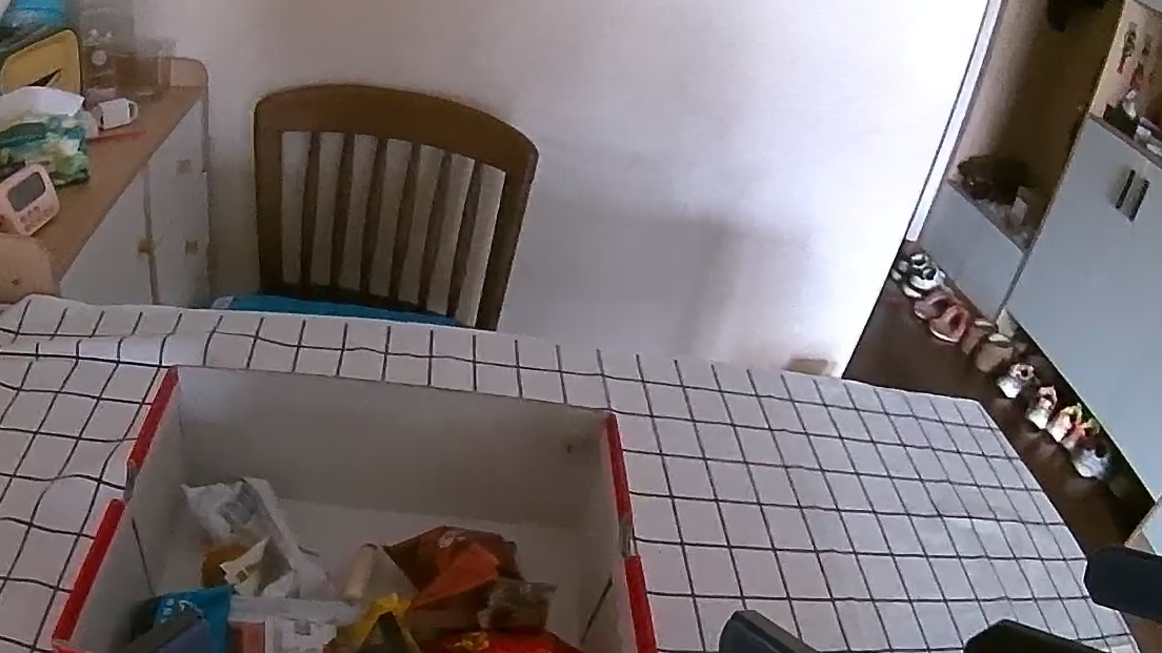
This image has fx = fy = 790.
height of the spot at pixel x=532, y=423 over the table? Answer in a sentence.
Its height is 9 cm.

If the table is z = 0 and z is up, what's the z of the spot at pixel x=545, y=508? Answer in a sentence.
Its height is 2 cm.

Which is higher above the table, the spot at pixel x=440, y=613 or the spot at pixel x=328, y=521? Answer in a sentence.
The spot at pixel x=440, y=613 is higher.

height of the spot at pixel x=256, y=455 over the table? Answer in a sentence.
It's 4 cm up.

